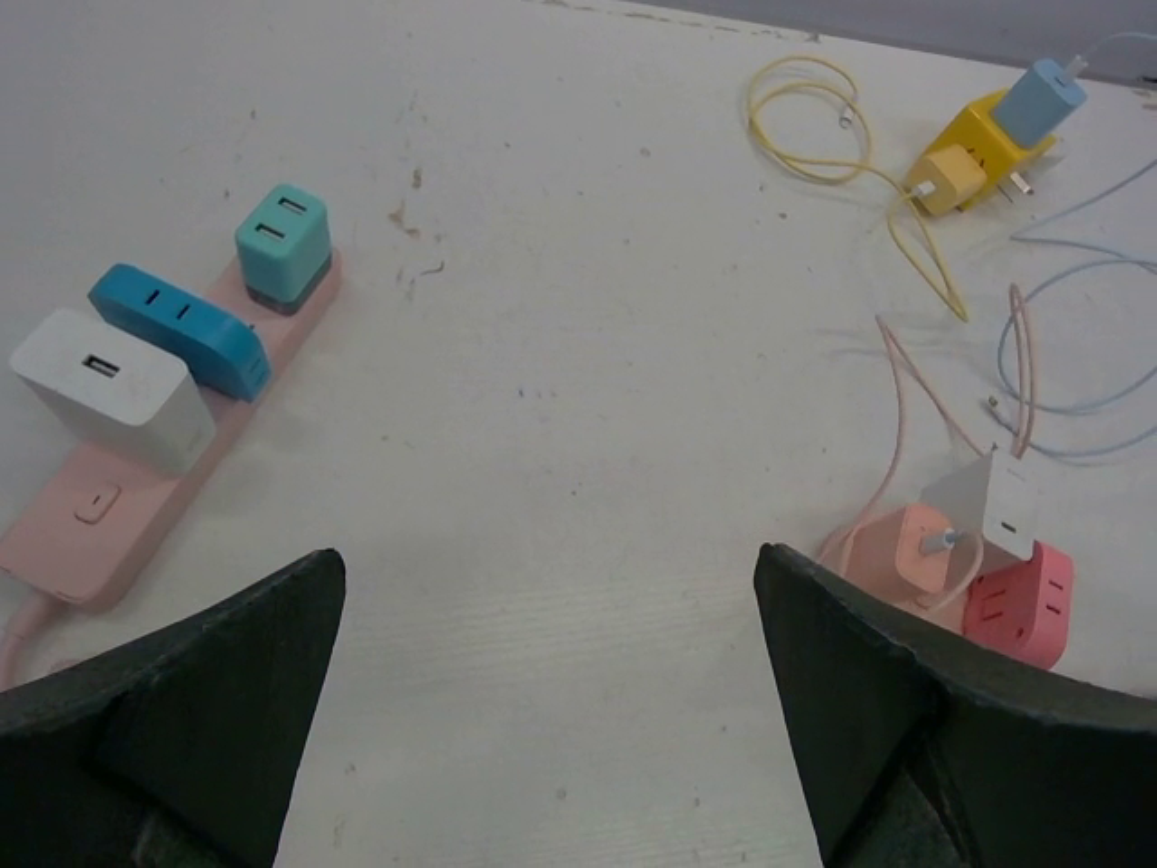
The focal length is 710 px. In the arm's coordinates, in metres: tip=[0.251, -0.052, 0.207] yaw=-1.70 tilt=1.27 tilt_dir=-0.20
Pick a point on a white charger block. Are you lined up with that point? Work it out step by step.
White charger block: pixel (122, 393)
Where the gripper would land if it went straight down: (460, 665)
Error right in the picture ≈ -0.135 m
Error up in the picture ≈ 0.080 m
Picture right, in the arm's axes = (cos(yaw), sin(yaw)) = (cos(-1.70), sin(-1.70)) = (-0.129, -0.992)
Picture up, in the arm's axes = (-sin(yaw), cos(yaw)) = (0.992, -0.129)
Move = error right × picture right + error up × picture up = -0.135 × (-0.129, -0.992) + 0.080 × (0.992, -0.129) = (0.097, 0.124) m
Target = tip + move = (0.251, -0.052) + (0.097, 0.124) = (0.348, 0.072) m
Length of the move = √(0.097² + 0.124²) = 0.157 m
Lined up (within 0.02 m)? 0.157 ≥ 0.02, so no
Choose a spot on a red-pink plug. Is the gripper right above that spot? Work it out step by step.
Red-pink plug: pixel (1018, 606)
Where the gripper would land if it went straight down: (460, 665)
Error right in the picture ≈ 0.255 m
Error up in the picture ≈ 0.026 m
Picture right, in the arm's axes = (cos(yaw), sin(yaw)) = (cos(-1.70), sin(-1.70)) = (-0.129, -0.992)
Picture up, in the arm's axes = (-sin(yaw), cos(yaw)) = (0.992, -0.129)
Move = error right × picture right + error up × picture up = 0.255 × (-0.129, -0.992) + 0.026 × (0.992, -0.129) = (-0.007, -0.256) m
Target = tip + move = (0.251, -0.052) + (-0.007, -0.256) = (0.244, -0.308) m
Length of the move = √((-0.007)² + (-0.256)²) = 0.256 m
Lined up (within 0.02 m)? 0.256 ≥ 0.02, so no
